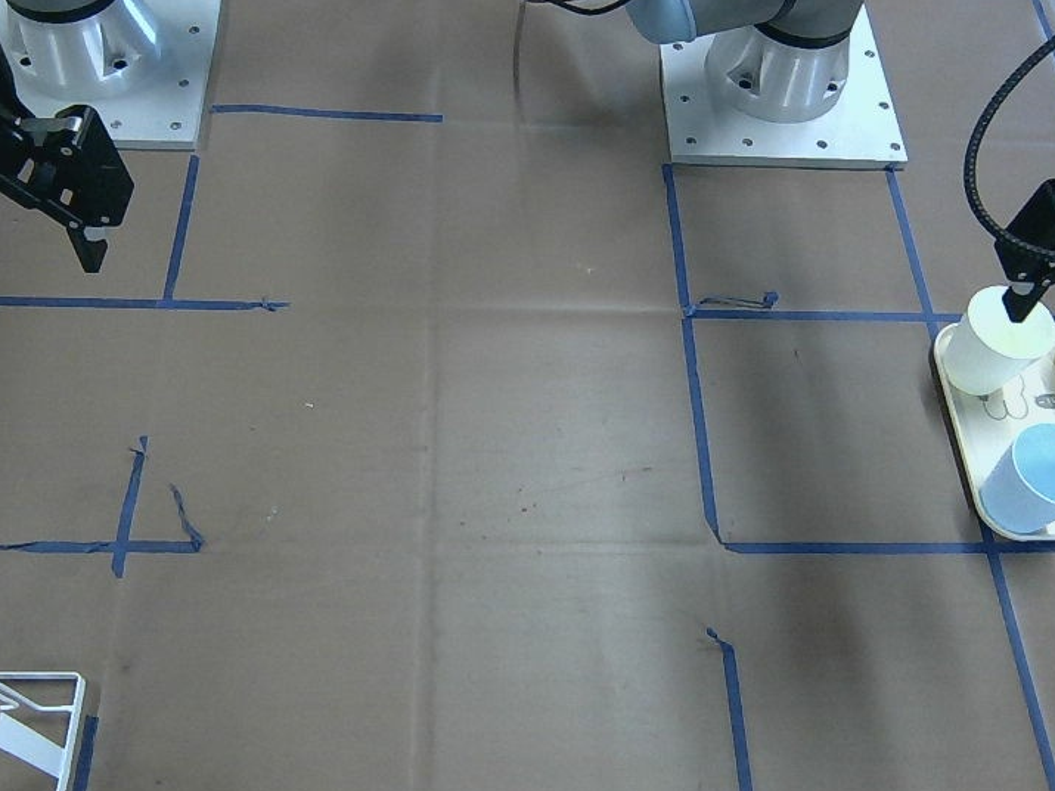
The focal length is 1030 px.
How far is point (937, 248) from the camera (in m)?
1.037
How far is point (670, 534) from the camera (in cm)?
87.1
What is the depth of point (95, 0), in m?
0.995
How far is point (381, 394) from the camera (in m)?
0.927
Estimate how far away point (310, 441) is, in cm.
90.0
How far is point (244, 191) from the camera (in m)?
1.034
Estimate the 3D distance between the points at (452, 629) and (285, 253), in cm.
40.6
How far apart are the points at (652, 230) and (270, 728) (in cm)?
58.6
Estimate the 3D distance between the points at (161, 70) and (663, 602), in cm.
75.5
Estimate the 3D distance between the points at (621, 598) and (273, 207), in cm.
51.7
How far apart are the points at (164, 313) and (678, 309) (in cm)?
48.3
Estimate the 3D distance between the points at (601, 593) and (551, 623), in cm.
4.8
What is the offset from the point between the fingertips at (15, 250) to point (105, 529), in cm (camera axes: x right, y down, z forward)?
-5.6, 19.2, 27.1
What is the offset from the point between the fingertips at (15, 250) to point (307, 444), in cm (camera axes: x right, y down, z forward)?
10.0, 12.5, 32.2
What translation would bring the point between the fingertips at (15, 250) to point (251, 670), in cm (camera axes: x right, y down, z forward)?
7.7, 29.5, 22.0
